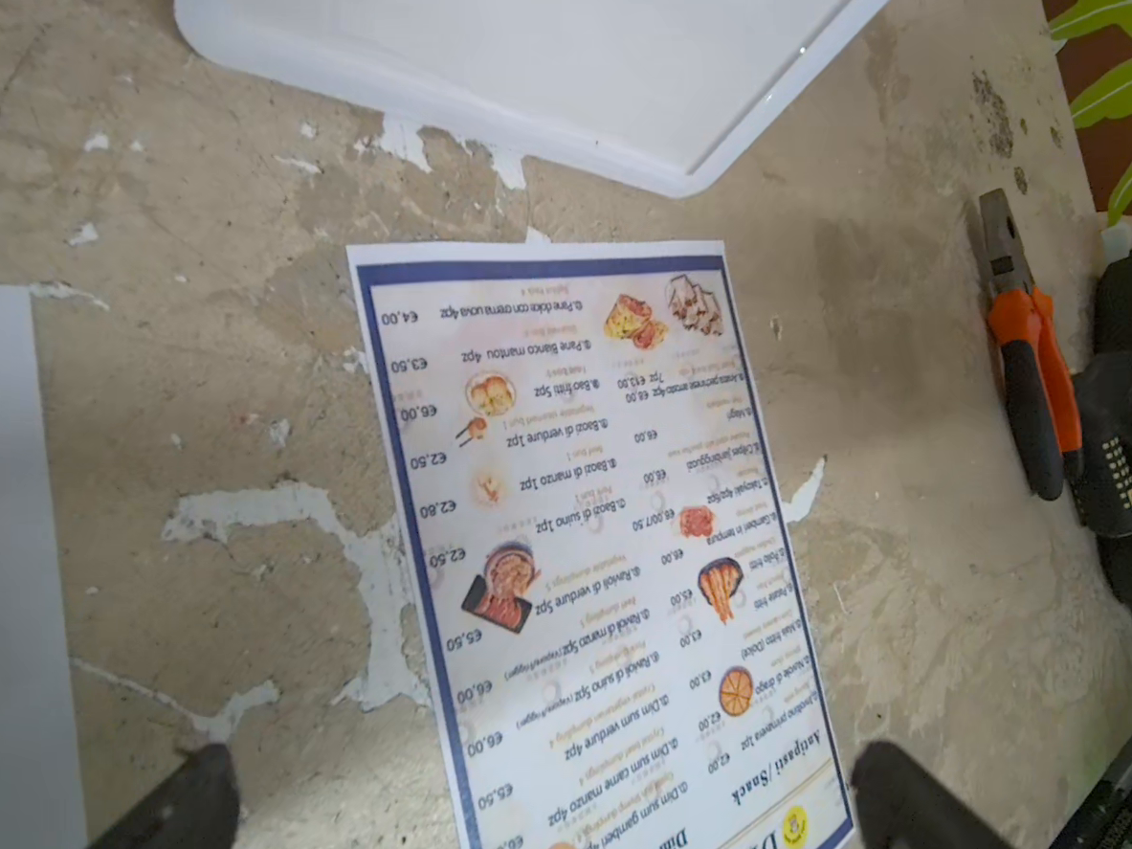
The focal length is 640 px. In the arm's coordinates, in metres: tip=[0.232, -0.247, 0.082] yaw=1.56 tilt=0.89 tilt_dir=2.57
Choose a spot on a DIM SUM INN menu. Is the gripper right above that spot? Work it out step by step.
DIM SUM INN menu: pixel (622, 658)
Where the gripper would land: (391, 711)
Offset right in the image ≈ 0.070 m
Offset up in the image ≈ 0.008 m
Image right, in the arm's axes = (cos(yaw), sin(yaw)) = (cos(1.56), sin(1.56)) = (0.011, 1.000)
Image up, in the arm's axes = (-sin(yaw), cos(yaw)) = (-1.000, 0.011)
Move = offset right × image right + offset up × image up = 0.070 × (0.011, 1.000) + 0.008 × (-1.000, 0.011) = (-0.007, 0.070) m
Target = tip + move = (0.232, -0.247) + (-0.007, 0.070) = (0.225, -0.177) m
Length of the move = √((-0.007)² + 0.070²) = 0.070 m
Lined up (within 0.02 m)? 0.070 ≥ 0.02, so no
